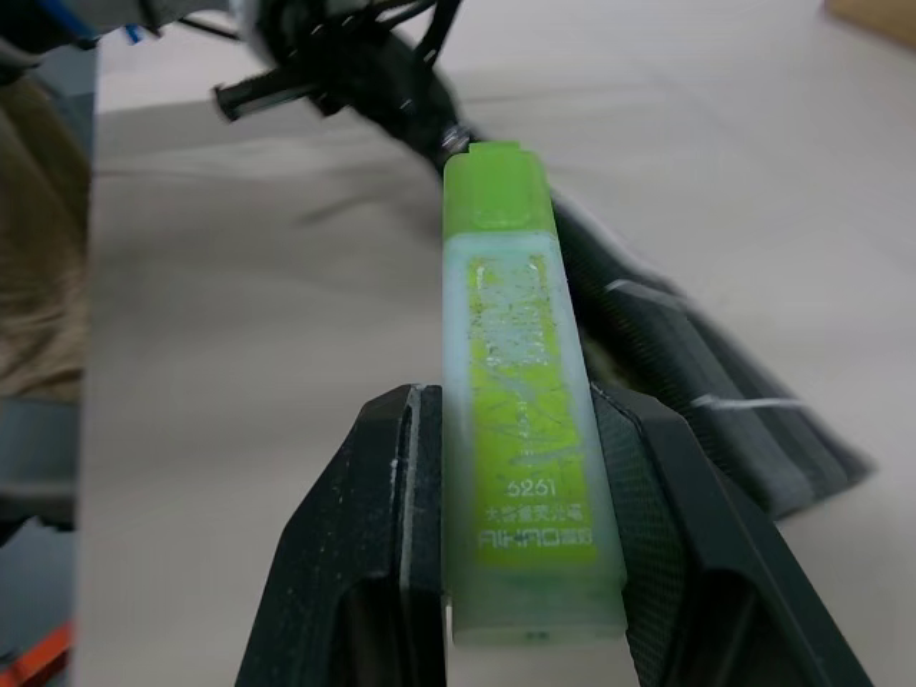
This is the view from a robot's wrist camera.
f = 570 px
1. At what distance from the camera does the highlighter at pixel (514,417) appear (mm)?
approximately 84 millimetres
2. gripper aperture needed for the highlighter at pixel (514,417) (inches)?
approximately 0.9 inches
